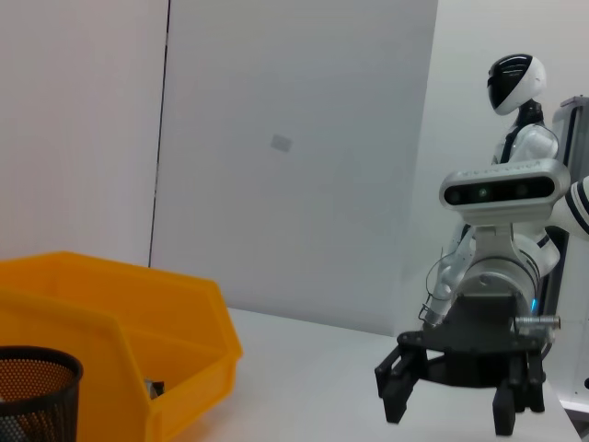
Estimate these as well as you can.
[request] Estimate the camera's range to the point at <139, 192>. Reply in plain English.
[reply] Its depth is about 84.5 cm.
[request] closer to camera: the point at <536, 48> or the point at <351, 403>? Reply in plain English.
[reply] The point at <351, 403>, by the look of it.
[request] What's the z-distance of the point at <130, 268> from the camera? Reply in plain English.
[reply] The camera is 54.7 cm from the point at <130, 268>.
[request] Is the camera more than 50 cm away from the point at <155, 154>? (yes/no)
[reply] Yes.
